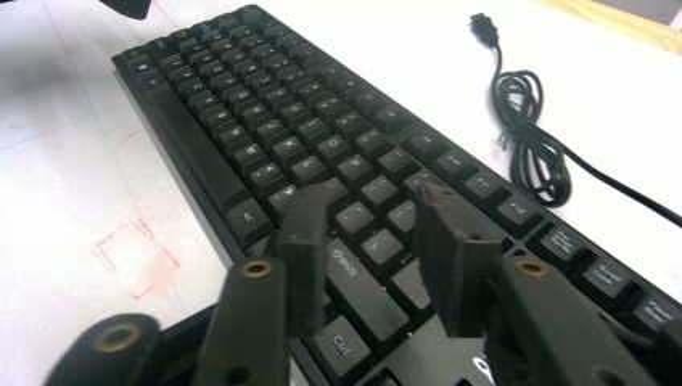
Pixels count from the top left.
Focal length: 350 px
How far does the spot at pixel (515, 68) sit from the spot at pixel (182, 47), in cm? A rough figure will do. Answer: Close to 25 cm.
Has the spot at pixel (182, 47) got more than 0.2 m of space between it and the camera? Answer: Yes.
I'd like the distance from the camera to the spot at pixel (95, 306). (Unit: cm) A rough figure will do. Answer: 16 cm from the camera.
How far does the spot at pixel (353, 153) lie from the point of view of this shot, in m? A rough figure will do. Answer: About 0.19 m from the camera.
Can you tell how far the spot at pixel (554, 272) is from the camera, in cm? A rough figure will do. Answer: Somewhere near 7 cm.
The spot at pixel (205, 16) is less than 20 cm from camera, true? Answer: No.
